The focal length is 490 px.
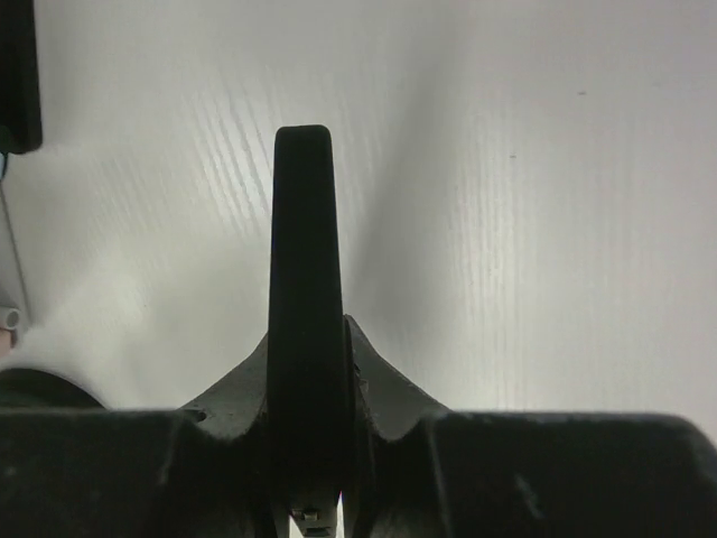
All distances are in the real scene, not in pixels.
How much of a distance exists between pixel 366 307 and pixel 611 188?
115 millimetres

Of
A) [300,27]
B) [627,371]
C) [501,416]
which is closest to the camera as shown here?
[501,416]

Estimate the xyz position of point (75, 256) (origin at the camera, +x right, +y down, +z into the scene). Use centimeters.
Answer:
(-15.1, -0.7, 24.6)

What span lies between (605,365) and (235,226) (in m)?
0.187

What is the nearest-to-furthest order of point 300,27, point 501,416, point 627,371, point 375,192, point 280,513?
1. point 501,416
2. point 280,513
3. point 300,27
4. point 375,192
5. point 627,371

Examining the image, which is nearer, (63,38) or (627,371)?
(63,38)

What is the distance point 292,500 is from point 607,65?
0.585ft

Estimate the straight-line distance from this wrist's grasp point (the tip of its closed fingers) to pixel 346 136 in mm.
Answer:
89

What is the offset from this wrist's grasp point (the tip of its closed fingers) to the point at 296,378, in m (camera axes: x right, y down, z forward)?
(0.002, 0.002, -0.065)

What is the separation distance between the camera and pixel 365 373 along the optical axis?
9.6 centimetres

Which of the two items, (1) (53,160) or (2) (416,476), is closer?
(2) (416,476)

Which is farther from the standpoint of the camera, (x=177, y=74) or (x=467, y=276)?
(x=467, y=276)

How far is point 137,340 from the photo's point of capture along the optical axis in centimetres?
26.7

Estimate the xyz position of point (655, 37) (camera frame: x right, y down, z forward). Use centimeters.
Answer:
(10.2, -7.9, 17.4)

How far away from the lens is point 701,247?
205 mm

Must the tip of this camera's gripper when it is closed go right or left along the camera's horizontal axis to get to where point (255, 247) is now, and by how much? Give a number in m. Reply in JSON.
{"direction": "left", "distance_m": 0.036}

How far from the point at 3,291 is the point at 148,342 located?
0.086 m

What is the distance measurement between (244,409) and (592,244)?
0.180 m

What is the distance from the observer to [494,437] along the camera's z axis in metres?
0.034

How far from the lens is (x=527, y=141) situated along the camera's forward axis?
19.4 cm

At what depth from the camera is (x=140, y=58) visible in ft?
0.642

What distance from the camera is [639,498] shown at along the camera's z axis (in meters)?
0.032

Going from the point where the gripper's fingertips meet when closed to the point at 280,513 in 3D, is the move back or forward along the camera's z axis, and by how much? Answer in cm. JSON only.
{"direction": "back", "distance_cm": 6.5}

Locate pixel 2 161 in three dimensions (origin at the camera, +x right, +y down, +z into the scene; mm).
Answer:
(-147, -44, 188)

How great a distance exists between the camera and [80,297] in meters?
0.258

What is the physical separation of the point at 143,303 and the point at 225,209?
0.078m

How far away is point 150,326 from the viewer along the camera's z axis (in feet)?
0.857
